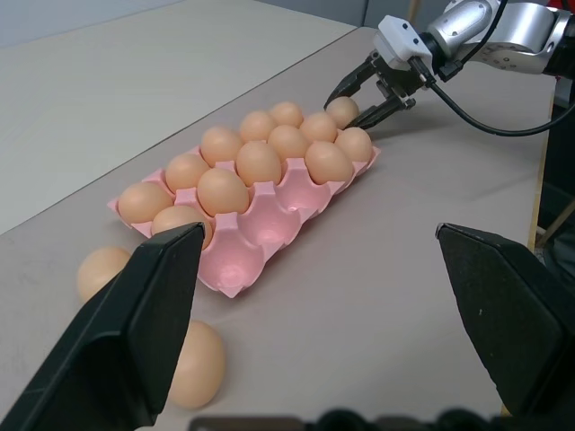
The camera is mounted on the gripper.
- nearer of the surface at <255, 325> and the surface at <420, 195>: The surface at <255, 325>
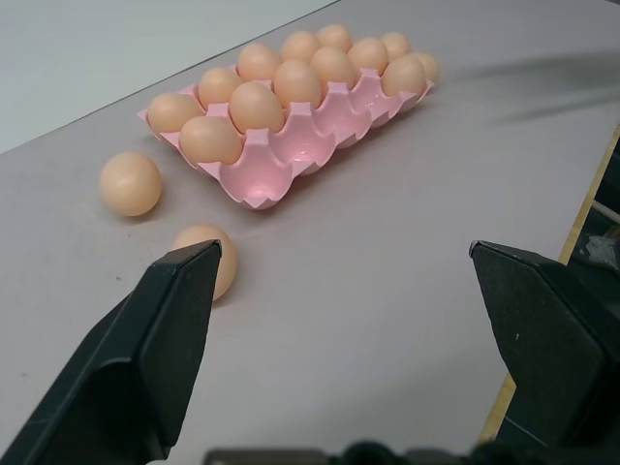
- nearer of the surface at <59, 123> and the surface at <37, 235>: The surface at <37, 235>
